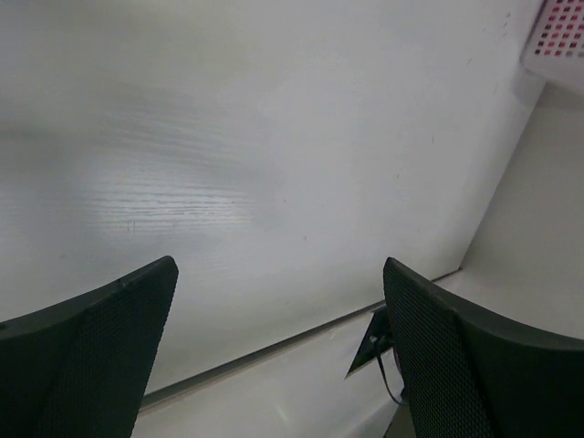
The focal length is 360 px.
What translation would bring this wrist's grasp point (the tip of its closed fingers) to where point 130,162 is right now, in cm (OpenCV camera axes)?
(-8.3, -4.9, 4.6)

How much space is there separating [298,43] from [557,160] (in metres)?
0.661

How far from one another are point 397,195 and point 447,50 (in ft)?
0.538

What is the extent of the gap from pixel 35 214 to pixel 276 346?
0.900 feet

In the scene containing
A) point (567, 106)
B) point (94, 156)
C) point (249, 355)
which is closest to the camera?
point (94, 156)

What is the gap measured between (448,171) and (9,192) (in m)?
0.501

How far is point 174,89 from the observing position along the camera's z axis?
196 millimetres

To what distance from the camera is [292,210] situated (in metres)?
0.308

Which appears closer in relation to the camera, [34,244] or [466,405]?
[466,405]

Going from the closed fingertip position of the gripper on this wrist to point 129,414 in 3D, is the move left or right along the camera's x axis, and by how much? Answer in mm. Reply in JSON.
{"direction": "left", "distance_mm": 43}

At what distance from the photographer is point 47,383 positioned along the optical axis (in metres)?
0.071

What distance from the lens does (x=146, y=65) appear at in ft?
0.592

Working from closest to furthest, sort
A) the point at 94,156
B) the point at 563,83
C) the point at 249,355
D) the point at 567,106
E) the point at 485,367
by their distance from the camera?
the point at 485,367, the point at 94,156, the point at 249,355, the point at 563,83, the point at 567,106

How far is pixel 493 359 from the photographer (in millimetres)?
66

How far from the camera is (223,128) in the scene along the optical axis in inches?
8.93

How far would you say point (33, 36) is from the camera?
0.481ft

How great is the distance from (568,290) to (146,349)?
81.0 cm

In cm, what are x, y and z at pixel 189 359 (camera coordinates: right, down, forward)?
(-8.6, 11.5, 29.9)

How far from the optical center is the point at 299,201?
0.310 m

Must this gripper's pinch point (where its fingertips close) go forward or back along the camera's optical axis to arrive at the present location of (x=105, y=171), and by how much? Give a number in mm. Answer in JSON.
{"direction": "forward", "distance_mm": 39}

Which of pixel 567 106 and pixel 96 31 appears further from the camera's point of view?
pixel 567 106

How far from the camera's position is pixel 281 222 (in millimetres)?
305

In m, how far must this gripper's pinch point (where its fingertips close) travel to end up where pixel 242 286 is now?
0.164

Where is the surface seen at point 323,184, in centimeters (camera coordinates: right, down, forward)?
(2.8, -3.4, 32.3)

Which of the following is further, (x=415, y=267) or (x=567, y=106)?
(x=567, y=106)

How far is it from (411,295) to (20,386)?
0.320 ft

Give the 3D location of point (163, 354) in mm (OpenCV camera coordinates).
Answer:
(-99, 102, 275)
